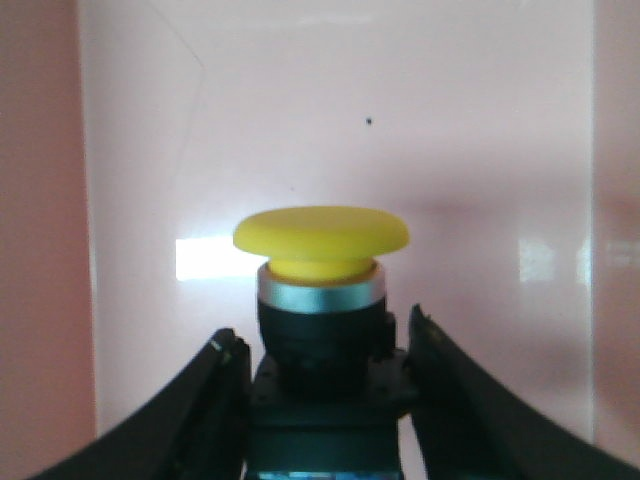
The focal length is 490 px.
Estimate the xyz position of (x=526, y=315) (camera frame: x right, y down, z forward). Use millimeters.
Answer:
(91, 38, 215)

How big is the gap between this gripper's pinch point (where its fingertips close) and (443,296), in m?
0.115

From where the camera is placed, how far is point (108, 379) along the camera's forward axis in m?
0.232

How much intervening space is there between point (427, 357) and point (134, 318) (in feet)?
0.551

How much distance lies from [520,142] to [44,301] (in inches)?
8.29

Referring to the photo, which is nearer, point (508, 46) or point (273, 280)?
point (273, 280)

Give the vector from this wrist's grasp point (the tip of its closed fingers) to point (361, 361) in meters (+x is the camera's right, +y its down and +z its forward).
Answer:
(0.006, -0.005, -0.017)

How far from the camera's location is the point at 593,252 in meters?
0.200

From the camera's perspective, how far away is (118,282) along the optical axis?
231mm

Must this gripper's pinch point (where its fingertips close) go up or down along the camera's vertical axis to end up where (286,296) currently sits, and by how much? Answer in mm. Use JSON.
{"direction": "up", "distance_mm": 18}

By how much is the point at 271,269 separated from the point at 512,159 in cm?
15.0

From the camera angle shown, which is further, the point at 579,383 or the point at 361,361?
the point at 579,383

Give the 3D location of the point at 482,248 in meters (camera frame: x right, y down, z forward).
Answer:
(0.073, 0.009, 0.217)

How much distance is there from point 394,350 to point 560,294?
0.147m

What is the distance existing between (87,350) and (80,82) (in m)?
0.123

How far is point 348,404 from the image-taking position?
0.311ft

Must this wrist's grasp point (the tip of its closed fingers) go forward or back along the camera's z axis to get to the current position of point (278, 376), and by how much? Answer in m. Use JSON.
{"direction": "back", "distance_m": 0.024}

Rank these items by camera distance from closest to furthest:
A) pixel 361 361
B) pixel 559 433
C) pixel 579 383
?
pixel 559 433
pixel 361 361
pixel 579 383

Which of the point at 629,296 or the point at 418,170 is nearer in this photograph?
the point at 629,296

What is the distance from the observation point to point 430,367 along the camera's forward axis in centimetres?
10.0

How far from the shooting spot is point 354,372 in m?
0.099

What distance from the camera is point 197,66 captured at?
0.229 metres

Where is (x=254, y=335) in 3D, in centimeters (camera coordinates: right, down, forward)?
(-2.9, 4.9, 22.6)

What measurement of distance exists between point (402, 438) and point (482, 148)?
171 millimetres

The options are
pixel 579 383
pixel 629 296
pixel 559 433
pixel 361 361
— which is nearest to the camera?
pixel 559 433

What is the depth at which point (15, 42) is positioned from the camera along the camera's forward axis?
188 millimetres

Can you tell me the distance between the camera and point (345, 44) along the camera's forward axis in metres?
0.223
